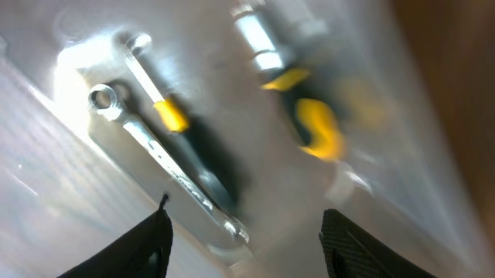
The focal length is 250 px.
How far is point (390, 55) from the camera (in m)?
0.184
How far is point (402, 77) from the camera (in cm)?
19.1
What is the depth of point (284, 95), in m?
0.172
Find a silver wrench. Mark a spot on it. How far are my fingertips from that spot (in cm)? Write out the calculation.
Where the fingertips would meet: pixel (244, 230), depth ≈ 9.5 cm
Silver wrench: pixel (114, 111), depth ≈ 17.5 cm
Forward = object depth - fingertip depth = 17.5 - 9.5 = 8.0 cm
Right of the fingertips ≈ -9.2 cm
Down from the fingertips ≈ -5.3 cm
Total distance = √(forward² + right² + down²) = √(8.0² + (-9.2)² + (-5.3)²) = 13.3 cm
